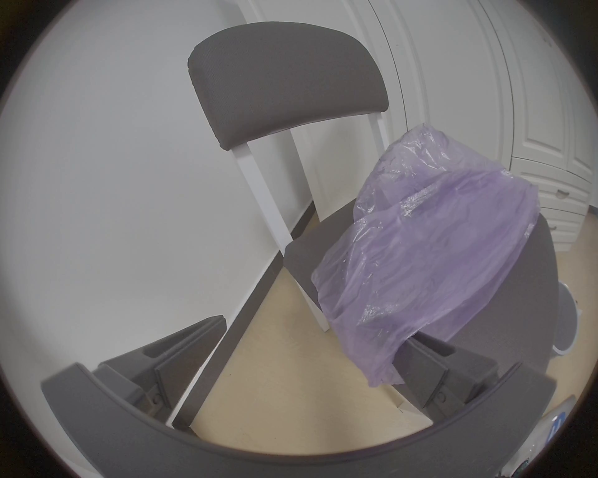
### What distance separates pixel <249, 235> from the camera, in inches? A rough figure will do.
27 in

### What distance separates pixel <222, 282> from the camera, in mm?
573 mm

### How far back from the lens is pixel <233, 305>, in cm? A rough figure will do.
61 cm

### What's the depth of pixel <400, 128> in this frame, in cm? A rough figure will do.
39 cm

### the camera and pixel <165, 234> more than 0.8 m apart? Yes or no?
no

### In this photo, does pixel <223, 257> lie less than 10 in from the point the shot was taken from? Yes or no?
no

